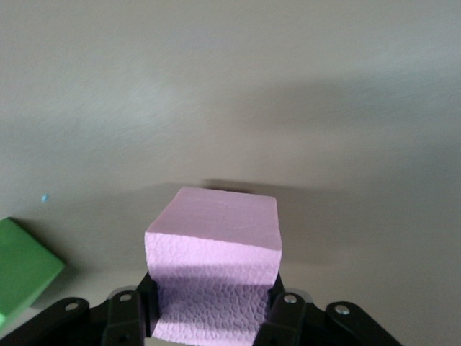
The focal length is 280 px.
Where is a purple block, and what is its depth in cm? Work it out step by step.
Position in the image: (213, 244)
Edges: (147, 261), (276, 275)
Apparent span = sqrt((276 - 147)^2 + (275 - 261)^2) = 130 px
Actual span: about 5.8 cm
Depth = focal length * actual span / apparent span = 280 * 5.8 / 130 = 12.5 cm
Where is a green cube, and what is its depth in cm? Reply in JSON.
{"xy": [29, 267], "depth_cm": 20.8}
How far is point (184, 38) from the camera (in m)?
0.184
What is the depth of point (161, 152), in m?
0.203
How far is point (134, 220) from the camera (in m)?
0.218
